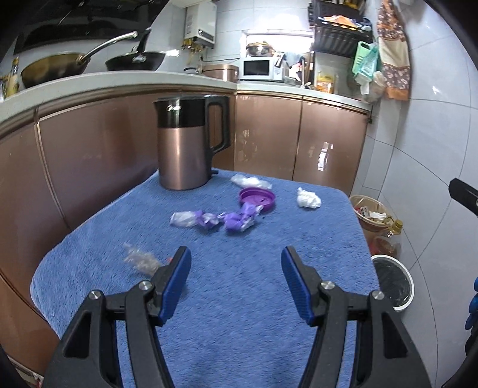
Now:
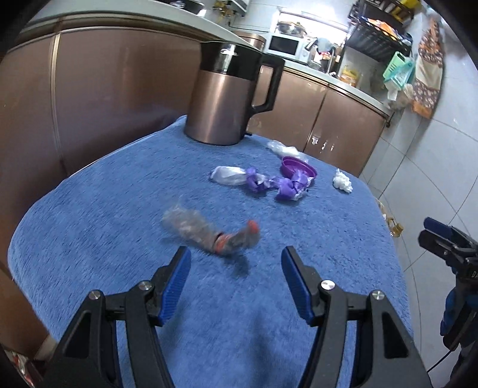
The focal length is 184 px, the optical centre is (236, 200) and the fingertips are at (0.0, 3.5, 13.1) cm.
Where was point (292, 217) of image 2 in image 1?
[239, 247]
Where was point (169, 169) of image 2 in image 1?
[141, 220]
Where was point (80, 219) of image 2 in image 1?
[79, 263]
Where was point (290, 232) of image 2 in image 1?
[233, 261]
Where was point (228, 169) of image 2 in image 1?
[182, 214]
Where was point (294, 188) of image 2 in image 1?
[240, 220]
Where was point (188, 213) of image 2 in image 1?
[141, 255]
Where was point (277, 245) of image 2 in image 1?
[215, 274]
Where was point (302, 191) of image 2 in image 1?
[250, 221]
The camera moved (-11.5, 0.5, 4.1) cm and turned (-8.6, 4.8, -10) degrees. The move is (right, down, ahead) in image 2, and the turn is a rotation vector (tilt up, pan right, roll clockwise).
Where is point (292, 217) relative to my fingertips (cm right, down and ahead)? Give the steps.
Same point in image 1: (239, 247)
Lens distortion: small
With the camera's turn undone = (239, 247) rotated by (8.6, -4.8, 10) degrees = (218, 217)
Disparity in x = 218 − 292 = -74 px
Pixels from centre = 218 − 236 = -18 px
Depth = (focal length × move right − pixels from centre × move ahead) / disparity = (184 × (-11.5) − (-18) × 4.1) / (-74) = (-2116 − (-73.8)) / (-74) = -2042.2 / (-74) = 27.6 cm
Right of the camera ≈ 8.8 cm
Down from the camera ≈ 2.6 cm
From the fingertips = (right, down, depth) − fingertips = (8.8, 2.6, 27.6) − (0.0, 3.5, 13.1) = (8.8, -0.9, 14.5) cm
Would the fingertips close on that exact spot? no
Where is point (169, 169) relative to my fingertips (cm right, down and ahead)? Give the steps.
Same point in image 1: (141, 220)
Lens distortion: too large to triangulate
Estimated depth ≈ 29.1 cm
Right of the camera ≈ -11.1 cm
Down from the camera ≈ -5.3 cm
From the fingertips = (right, down, depth) − fingertips = (-11.1, -5.3, 29.1) − (0.0, 3.5, 13.1) = (-11.1, -8.8, 16.0) cm
Would the fingertips close on that exact spot? no
